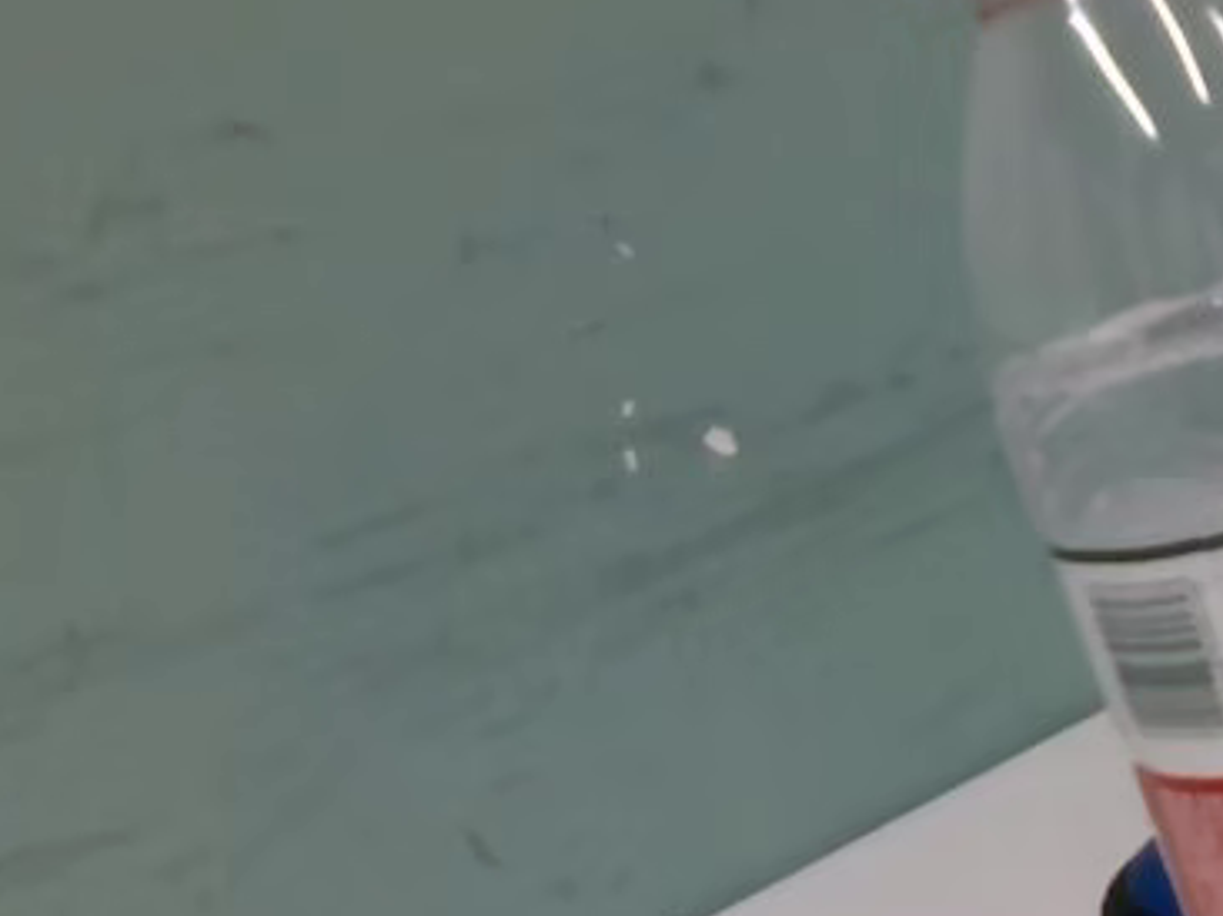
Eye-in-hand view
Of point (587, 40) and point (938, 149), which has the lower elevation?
point (938, 149)
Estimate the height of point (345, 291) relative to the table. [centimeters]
19.7
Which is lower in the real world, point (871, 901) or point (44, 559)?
point (871, 901)
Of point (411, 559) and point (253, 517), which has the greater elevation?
point (253, 517)
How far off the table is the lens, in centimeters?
20.3
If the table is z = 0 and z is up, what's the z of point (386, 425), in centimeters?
16.2
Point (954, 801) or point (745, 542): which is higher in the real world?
point (745, 542)
